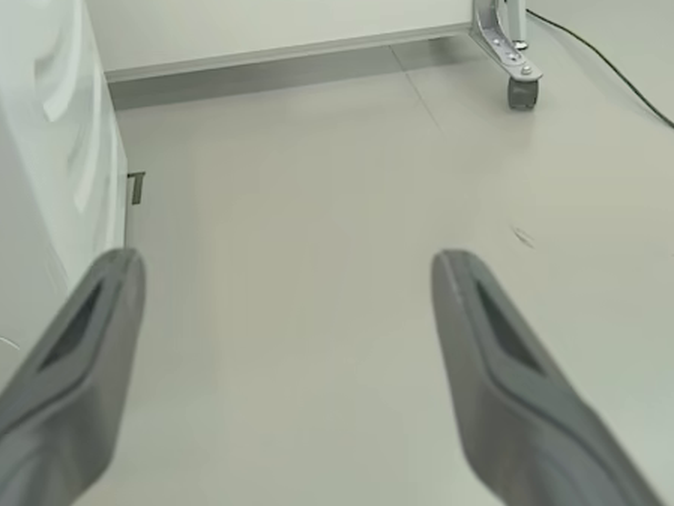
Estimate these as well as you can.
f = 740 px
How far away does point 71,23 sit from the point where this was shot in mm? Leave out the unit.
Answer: 764
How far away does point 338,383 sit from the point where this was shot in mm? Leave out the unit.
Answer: 681
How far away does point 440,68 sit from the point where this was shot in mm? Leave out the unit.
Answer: 1217
